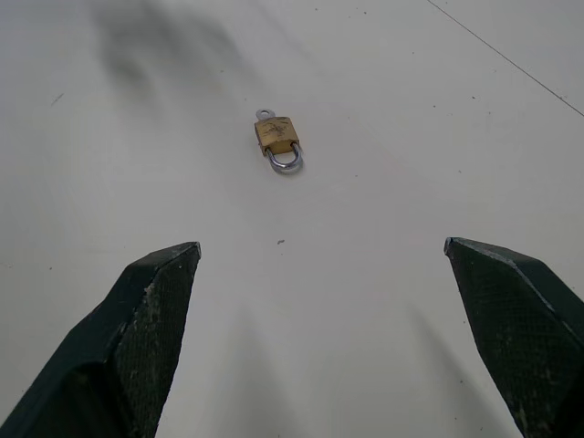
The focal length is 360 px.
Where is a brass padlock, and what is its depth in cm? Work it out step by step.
Location: (276, 134)
Endpoints: (260, 145), (297, 134)
Span in the image = sqrt((297 - 260)**2 + (145 - 134)**2) = 39 px
Physical span ~ 2.3 cm
Depth = focal length * physical span / span in the image = 360 * 2.3 / 39 = 21.2 cm
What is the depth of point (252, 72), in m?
0.277
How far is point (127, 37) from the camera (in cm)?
29.6
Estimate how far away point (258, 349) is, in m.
0.155
